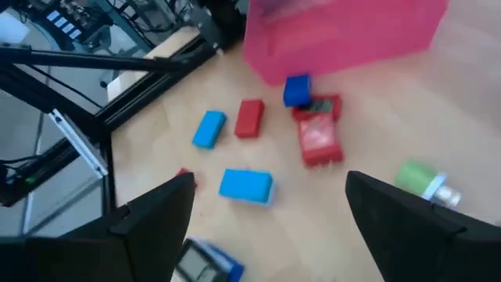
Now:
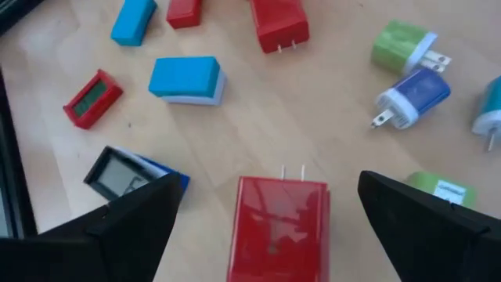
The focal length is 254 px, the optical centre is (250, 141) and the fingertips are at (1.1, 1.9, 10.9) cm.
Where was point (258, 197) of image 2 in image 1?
out of view
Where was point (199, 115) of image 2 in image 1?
[255, 212]
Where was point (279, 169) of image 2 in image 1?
[316, 268]
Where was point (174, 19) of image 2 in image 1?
[240, 134]
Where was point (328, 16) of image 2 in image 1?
[360, 142]
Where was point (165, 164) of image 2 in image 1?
[226, 251]
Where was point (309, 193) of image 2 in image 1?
out of view
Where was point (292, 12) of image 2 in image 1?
[330, 142]
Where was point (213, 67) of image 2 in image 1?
[267, 181]
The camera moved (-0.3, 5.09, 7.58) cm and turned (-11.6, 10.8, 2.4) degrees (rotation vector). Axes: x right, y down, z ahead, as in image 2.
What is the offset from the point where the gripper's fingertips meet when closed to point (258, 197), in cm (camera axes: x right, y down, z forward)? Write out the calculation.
Same point in image 1: out of view, so can't triangulate
Depth ~ 12.4 cm
Right of the camera = (x - centre x) * depth / focal length = (258 - 250) * 12.4 / 254 = 0.4 cm
Down from the camera = (y - centre y) * depth / focal length = (197 - 141) * 12.4 / 254 = 2.7 cm
Offset = (right, down, depth) - fingertips = (0.4, 2.7, 12.4) - (1.1, 1.9, 10.9) = (-0.7, 0.8, 1.5) cm
If I closed now, would that point be between the fingertips? maybe
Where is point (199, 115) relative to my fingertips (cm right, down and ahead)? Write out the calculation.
Same point in image 1: (255, 212)
Lens distortion: small
Corrected for the turn = (255, 212) rotated by (11.6, -10.8, -2.4) degrees = (209, 160)
Parallax in y = 160 - 115 = 45 px
Pixels from centre = 160 - 141 = 19 px
Depth = (focal length * move down - pixels from centre * move ahead) / parallax = (254 * 5.09 - 19 * 7.58) / 45 = (1292.86 - 144.02) / 45 = 1148.84 / 45 = 25.5 cm
Right of the camera = (x - centre x) * depth / focal length = (199 - 250) * 25.5 / 254 = -5.1 cm
Down from the camera = (y - centre y) * depth / focal length = (115 - 141) * 25.5 / 254 = -2.6 cm
Offset = (right, down, depth) - fingertips = (-5.1, -2.6, 25.5) - (1.1, 1.9, 10.9) = (-6.2, -4.5, 14.6) cm
If I closed now, would that point be between the fingertips? no
